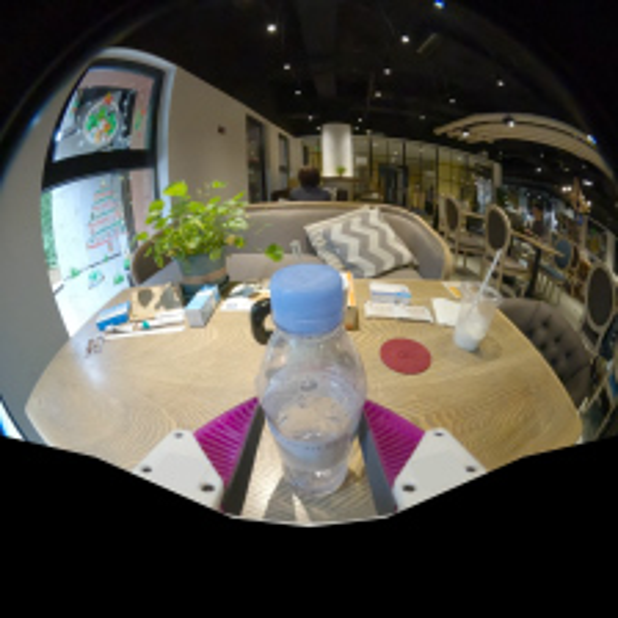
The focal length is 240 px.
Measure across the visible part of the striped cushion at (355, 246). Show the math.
Real size: about 42.3 cm
Opposite edges: (321, 258), (392, 234)
Apparent size = sqrt((392 - 321)^2 + (258 - 234)^2) = 75 px
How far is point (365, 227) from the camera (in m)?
1.268
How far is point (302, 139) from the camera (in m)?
5.205
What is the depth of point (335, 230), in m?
1.295
